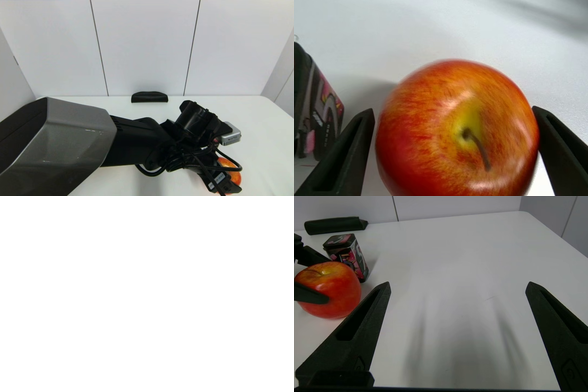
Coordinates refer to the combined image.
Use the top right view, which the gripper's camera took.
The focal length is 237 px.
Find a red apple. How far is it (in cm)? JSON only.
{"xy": [455, 145], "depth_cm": 9.3}
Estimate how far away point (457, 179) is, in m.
0.088
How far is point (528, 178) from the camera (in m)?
0.097
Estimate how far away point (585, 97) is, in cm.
19.2
